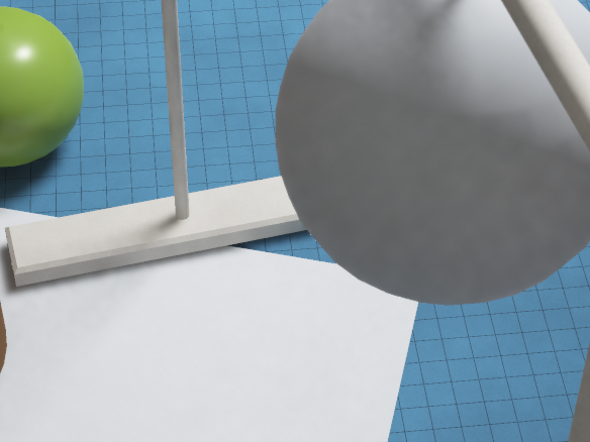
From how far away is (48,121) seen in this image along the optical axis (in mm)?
730

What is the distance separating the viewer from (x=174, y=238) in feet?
2.353

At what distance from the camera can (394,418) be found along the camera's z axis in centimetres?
66.3

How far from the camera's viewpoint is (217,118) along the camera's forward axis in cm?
79.2

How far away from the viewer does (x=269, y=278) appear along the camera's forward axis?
716mm

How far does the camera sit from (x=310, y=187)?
11.05 inches

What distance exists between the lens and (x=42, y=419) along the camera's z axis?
0.661m

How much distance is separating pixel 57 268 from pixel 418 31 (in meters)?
0.461

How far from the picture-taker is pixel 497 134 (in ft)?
0.868

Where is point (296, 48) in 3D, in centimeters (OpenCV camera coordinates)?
(0.0, -3.2, 29.1)

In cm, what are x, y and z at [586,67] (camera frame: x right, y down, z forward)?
(4.3, -2.3, 23.3)

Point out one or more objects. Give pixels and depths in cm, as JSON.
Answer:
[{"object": "ball", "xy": [439, 137], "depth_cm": 26.5}]
